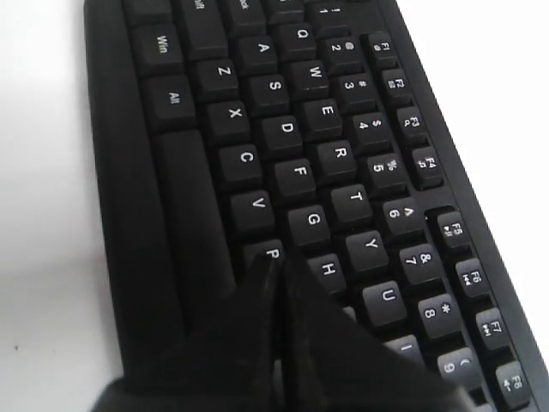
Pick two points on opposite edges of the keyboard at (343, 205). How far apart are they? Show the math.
Actual span ≈ 14.9 cm
Edges: (101, 205), (478, 205)
Span in pixels = 478 - 101 = 377 px
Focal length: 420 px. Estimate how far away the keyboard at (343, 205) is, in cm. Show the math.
Distance = focal length · actual span / span in pixels = 420 · 14.9 / 377 = 16.6 cm
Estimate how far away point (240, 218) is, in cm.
15.1
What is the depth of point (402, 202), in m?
0.168
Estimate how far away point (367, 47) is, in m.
0.192
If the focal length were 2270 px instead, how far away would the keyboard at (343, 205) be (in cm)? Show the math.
Distance = focal length · actual span / span in pixels = 2270 · 14.9 / 377 = 89.7 cm
